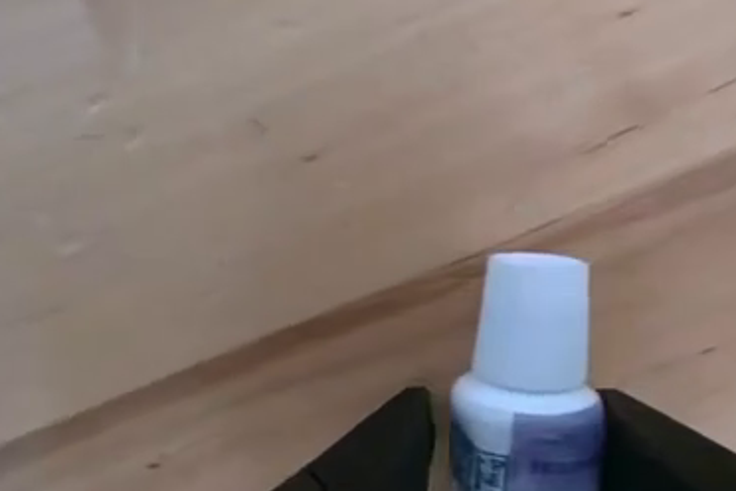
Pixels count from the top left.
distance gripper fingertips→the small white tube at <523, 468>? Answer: 0.019 m
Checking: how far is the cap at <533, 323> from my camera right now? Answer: 0.091 m
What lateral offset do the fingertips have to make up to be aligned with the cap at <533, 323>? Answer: right 0.001 m
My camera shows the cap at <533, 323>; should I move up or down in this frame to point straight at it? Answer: up
